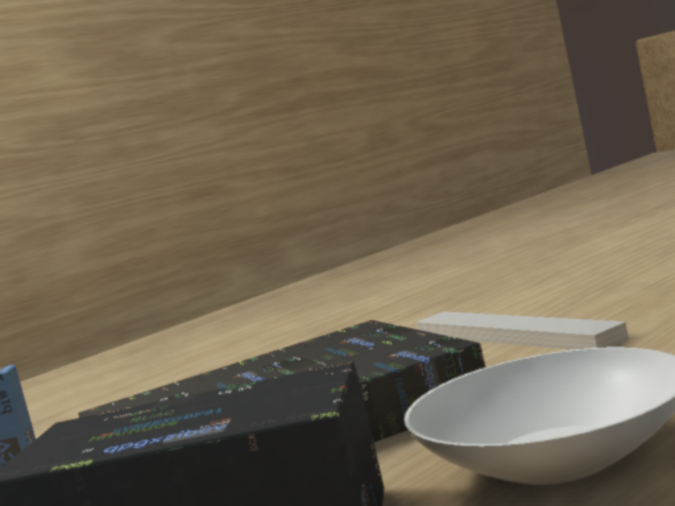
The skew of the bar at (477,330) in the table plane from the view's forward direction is 31°.
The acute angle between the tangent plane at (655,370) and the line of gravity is 36°.
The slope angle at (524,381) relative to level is 49°.
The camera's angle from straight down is 83°.
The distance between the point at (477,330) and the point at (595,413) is 19.2cm.
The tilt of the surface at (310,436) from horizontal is 90°.
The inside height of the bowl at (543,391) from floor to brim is 2.4cm.
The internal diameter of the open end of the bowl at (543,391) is 10.3cm.
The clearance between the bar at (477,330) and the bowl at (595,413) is 9.3cm.
